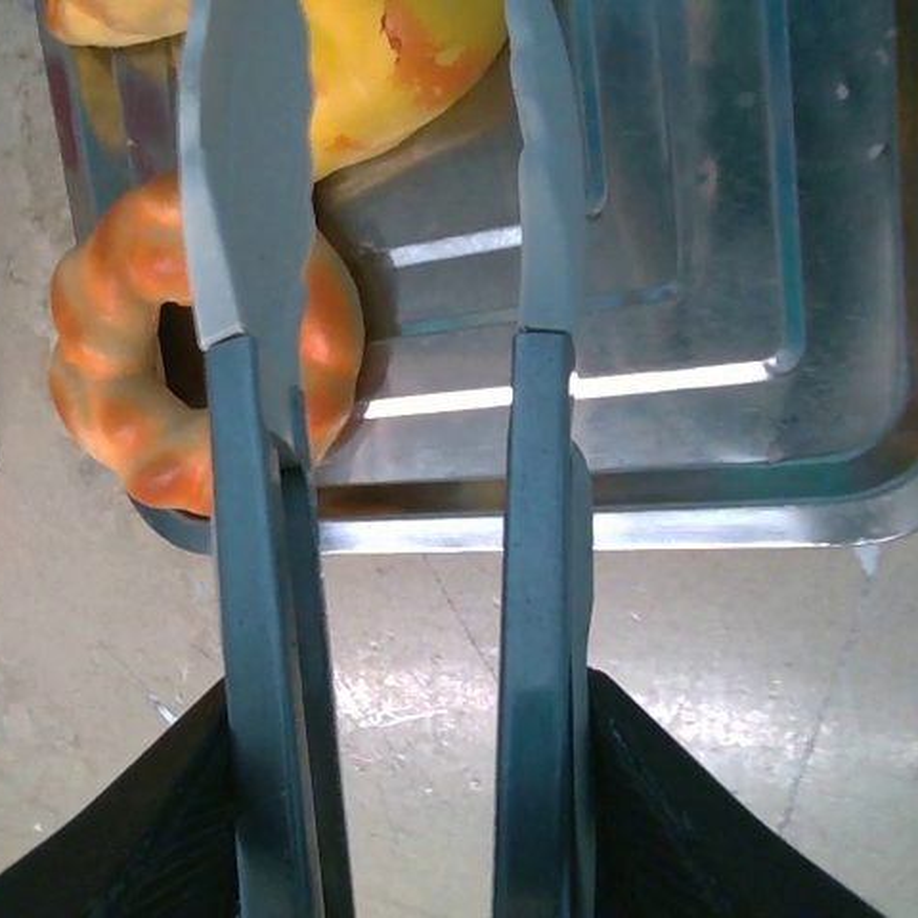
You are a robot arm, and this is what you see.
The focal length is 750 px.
For the fingertips to be even with the tray near [708, 230], the arm must advance 126 millimetres.
In the plane at right angles to the fingers, the tool must move to align with the tray near [708, 230] by 75 millimetres right and 36 millimetres up.
